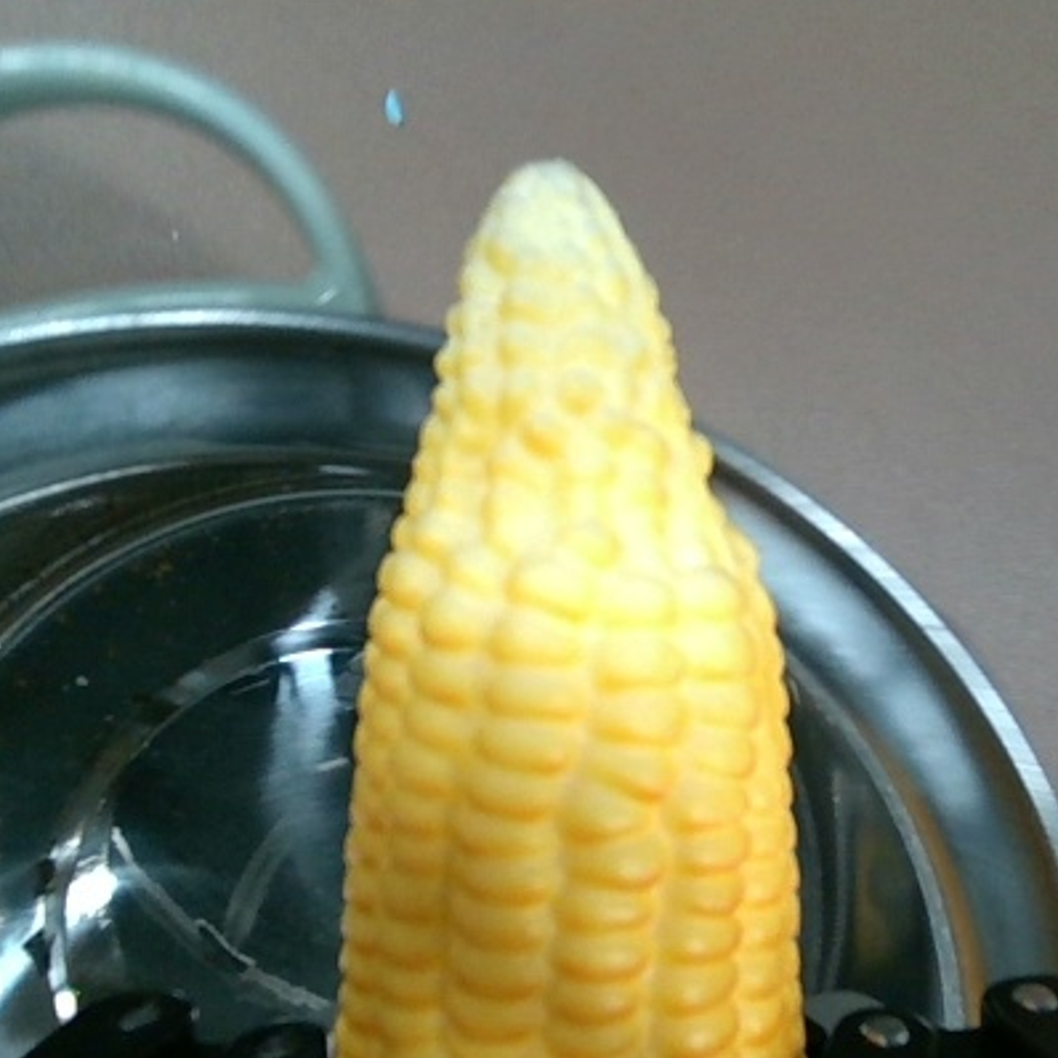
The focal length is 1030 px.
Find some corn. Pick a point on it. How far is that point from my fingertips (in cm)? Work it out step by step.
Where the fingertips would meet: at (610, 937), depth ≈ 16.4 cm
Corn: at (575, 995), depth ≈ 9.3 cm
Ahead = object depth - fingertip depth = 9.3 - 16.4 = -7.1 cm
Right of the fingertips ≈ 0.1 cm
Down from the fingertips ≈ -2.1 cm
Distance = sqrt(ahead^2 + right^2 + down^2) = sqrt((-7.1)^2 + 0.1^2 + (-2.1)^2) = 7.4 cm
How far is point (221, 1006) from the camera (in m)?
0.24
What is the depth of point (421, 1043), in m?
0.10
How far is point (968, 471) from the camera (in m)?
0.28
